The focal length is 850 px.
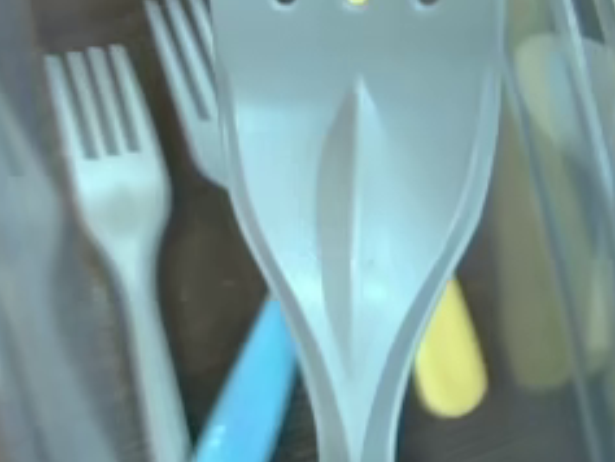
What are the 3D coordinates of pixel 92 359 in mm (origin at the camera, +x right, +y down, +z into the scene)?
(-65, 39, 262)

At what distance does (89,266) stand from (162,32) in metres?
0.075

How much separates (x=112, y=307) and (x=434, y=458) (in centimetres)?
11.3

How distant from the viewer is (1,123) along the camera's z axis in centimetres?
26.0

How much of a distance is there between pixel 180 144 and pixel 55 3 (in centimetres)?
5.6

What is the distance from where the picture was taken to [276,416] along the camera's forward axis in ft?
0.846

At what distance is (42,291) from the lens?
0.261m

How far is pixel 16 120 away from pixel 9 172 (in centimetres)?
1.6

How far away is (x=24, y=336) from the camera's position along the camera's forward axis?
0.260 metres

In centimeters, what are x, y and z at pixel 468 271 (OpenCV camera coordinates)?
(5.3, 1.3, 27.4)

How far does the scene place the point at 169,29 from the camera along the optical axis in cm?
26.4

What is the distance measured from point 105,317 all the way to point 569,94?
162 mm

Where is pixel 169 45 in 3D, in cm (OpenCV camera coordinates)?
(-4.2, -5.7, 26.3)

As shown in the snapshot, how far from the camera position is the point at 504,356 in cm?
27.5

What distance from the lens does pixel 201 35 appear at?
26.3cm

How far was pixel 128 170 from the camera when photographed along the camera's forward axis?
0.263 m

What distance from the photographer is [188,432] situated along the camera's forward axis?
0.265 metres
